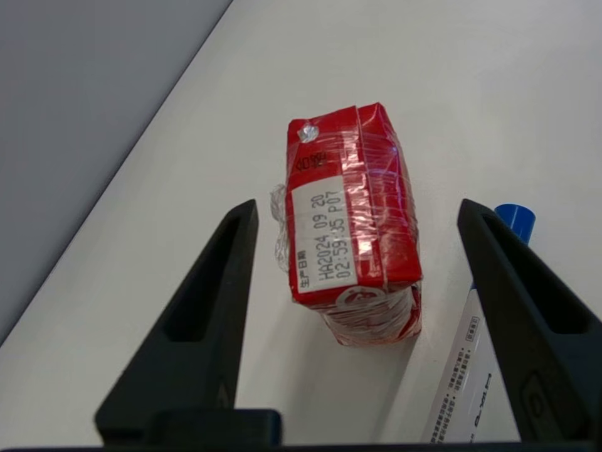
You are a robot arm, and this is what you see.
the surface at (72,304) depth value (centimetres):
21
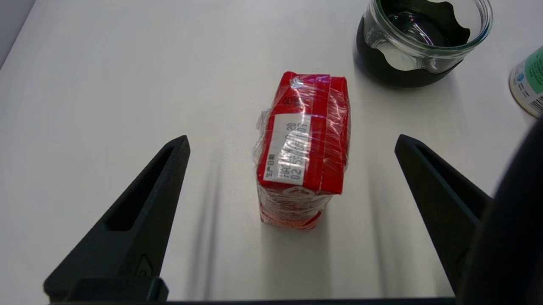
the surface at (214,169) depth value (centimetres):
19
